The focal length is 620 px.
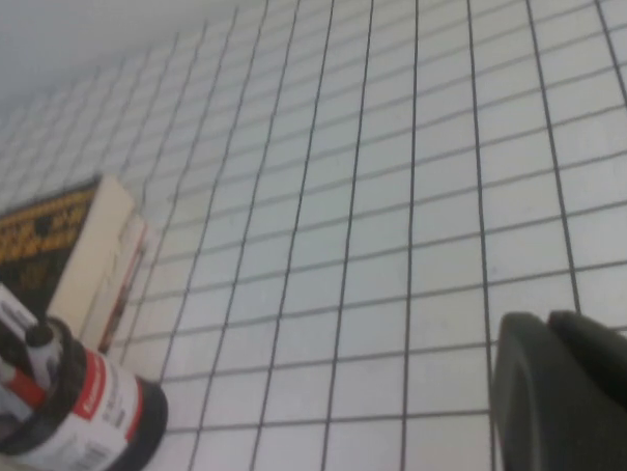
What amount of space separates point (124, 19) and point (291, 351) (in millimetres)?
621

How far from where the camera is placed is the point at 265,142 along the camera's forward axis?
57.5 cm

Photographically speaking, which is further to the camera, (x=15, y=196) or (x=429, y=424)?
(x=15, y=196)

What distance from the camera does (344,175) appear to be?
1.619 ft

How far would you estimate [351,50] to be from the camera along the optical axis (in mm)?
595

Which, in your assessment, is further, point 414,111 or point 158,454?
point 414,111

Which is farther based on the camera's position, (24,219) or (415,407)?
(24,219)

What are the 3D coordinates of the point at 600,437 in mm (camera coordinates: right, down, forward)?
(34, 24, 75)

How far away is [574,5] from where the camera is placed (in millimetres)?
474

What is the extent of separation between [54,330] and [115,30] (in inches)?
23.80

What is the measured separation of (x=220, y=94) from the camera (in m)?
0.675

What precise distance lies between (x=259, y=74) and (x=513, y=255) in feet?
1.244

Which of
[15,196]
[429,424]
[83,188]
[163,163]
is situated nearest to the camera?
[429,424]

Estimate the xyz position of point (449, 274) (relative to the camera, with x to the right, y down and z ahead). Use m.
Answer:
(0.084, 0.024, 0.388)

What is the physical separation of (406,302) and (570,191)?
0.386 ft

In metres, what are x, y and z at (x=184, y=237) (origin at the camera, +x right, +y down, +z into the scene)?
(-0.113, 0.001, 0.551)

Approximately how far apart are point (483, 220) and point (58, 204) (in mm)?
385

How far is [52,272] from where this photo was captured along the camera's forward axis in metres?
0.507

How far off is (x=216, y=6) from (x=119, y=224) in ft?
1.257

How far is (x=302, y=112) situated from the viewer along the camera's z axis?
0.575 meters

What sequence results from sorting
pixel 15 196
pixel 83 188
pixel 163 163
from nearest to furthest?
pixel 83 188, pixel 163 163, pixel 15 196

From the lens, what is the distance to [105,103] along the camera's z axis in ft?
2.683

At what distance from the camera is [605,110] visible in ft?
1.320
